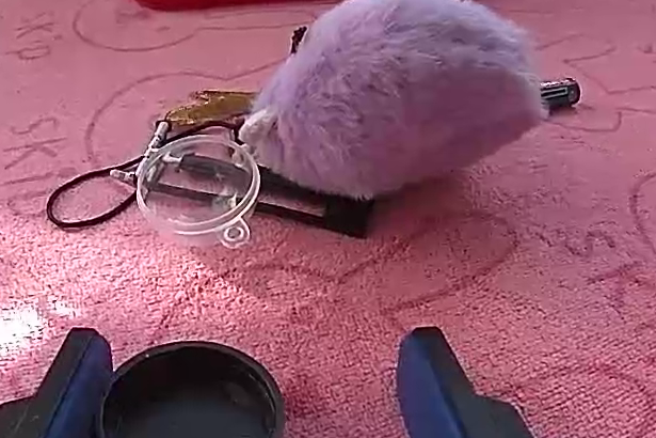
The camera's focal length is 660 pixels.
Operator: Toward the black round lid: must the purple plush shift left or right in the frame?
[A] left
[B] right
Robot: A
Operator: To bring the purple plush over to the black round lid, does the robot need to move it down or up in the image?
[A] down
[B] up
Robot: A
